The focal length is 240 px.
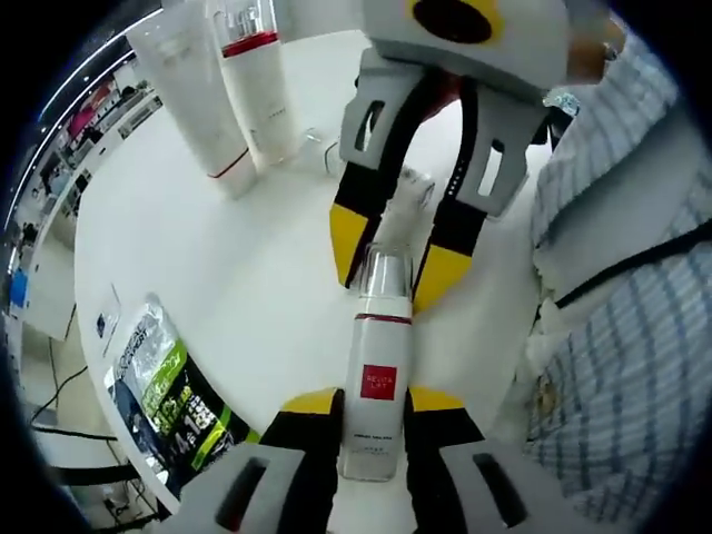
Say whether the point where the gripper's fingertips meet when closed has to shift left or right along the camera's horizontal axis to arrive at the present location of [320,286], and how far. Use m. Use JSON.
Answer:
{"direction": "left", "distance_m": 0.026}

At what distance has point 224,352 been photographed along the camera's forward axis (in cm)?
12.6

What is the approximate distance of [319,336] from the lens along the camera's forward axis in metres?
0.132

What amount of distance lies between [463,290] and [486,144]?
93 millimetres

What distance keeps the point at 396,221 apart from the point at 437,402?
12.2 cm

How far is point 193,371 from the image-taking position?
118 mm

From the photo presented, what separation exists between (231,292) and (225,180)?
95 millimetres

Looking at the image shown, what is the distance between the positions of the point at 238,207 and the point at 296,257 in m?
0.080

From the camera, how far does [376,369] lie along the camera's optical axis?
0.099 metres

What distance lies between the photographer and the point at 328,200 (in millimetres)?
172

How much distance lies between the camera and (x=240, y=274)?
0.484 feet

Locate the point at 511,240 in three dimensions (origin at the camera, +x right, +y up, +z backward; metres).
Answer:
(0.116, 0.032, -0.161)

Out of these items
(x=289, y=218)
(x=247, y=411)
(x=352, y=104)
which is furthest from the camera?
(x=289, y=218)

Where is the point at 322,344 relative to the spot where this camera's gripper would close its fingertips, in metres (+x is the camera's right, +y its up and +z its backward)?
(-0.023, 0.014, -0.006)

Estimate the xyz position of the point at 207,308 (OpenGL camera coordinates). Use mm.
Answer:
(-112, -20, -137)

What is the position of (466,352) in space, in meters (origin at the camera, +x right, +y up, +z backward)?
(0.060, -0.043, -0.128)

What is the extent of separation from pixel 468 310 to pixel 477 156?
0.093m

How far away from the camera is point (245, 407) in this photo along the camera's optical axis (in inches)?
4.42

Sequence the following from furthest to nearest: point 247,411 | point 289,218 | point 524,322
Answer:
point 289,218
point 524,322
point 247,411

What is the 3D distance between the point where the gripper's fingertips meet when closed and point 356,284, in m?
0.053

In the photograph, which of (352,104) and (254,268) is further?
(254,268)

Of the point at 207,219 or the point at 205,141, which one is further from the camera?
the point at 207,219

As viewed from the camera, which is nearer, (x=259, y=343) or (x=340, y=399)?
(x=340, y=399)

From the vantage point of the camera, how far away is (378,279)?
11.8 cm

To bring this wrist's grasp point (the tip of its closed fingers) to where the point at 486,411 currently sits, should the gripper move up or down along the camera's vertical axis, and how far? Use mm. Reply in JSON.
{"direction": "down", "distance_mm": 28}

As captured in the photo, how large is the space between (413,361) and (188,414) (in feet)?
0.511

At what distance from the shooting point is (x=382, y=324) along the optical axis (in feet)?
0.353
